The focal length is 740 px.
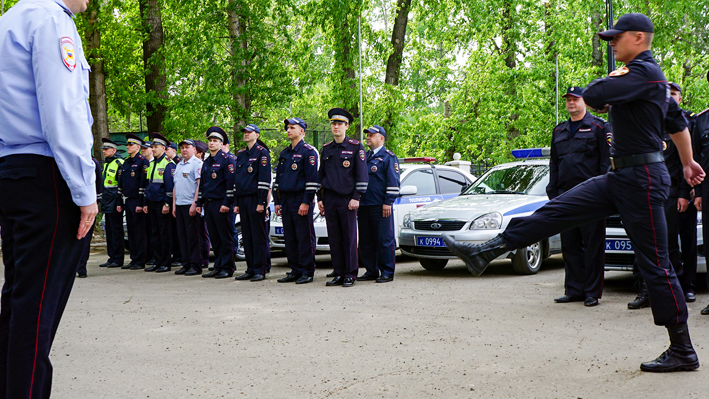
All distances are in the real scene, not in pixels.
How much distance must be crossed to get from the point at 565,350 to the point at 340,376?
1707 mm

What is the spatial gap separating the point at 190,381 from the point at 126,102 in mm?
16726

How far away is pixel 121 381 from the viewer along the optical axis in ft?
15.1

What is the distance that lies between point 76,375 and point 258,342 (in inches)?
55.8

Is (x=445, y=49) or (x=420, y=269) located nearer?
(x=420, y=269)

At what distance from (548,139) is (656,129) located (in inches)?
917

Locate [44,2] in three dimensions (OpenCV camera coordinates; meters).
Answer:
(-1.35, -0.86, 3.23)

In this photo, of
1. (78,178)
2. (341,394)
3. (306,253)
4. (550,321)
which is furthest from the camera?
(306,253)

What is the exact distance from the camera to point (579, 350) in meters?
5.29

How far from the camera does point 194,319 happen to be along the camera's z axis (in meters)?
6.90

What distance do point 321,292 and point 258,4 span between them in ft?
36.4

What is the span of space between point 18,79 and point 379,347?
327 cm

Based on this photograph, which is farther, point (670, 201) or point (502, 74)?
point (502, 74)

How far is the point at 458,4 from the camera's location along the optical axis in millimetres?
21765

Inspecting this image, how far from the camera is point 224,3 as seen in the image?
18.6 meters

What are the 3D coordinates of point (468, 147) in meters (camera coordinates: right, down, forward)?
(4.45, -2.02, 29.00)

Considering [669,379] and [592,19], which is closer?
[669,379]

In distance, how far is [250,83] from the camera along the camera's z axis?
59.1ft

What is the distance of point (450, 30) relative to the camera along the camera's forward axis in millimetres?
26697

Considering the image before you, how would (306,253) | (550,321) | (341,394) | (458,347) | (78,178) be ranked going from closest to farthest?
(78,178) < (341,394) < (458,347) < (550,321) < (306,253)

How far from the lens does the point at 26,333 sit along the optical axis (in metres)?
3.21

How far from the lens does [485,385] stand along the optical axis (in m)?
4.38

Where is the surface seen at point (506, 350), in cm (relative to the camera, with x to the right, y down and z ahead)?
(108, 108, 532)
